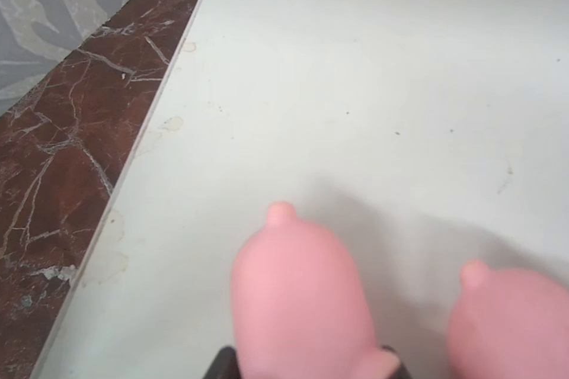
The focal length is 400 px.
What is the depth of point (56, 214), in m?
0.351
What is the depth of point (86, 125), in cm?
41.1
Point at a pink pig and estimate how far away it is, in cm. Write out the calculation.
Position in the image: (313, 362)
Edges: (235, 334), (374, 334)
Size in pixels = 374 - 235 = 139 px
Physical size ~ 3.0 cm
Distance from the camera = focal length * physical size / size in pixels = 400 * 3.0 / 139 = 8.6 cm
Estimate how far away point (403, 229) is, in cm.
12.0
